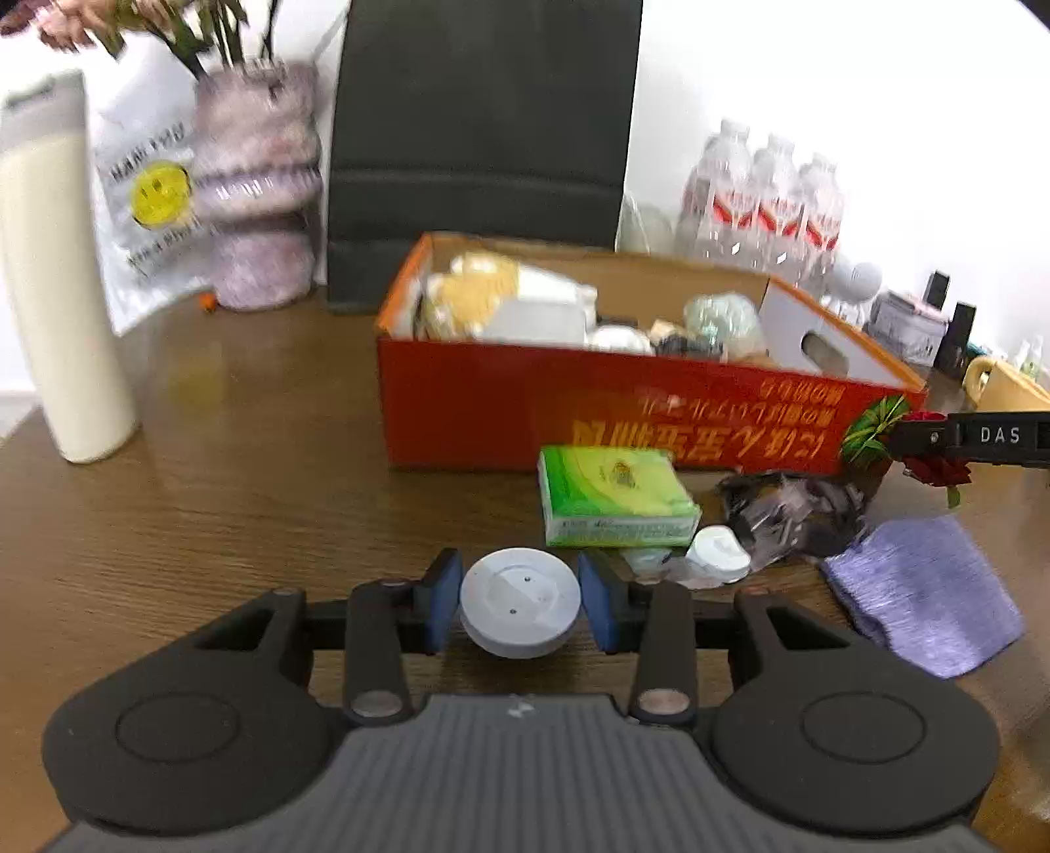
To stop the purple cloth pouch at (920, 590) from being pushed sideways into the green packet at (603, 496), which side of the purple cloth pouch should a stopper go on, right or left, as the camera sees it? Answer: Left.
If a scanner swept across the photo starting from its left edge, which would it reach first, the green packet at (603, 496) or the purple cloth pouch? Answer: The green packet.
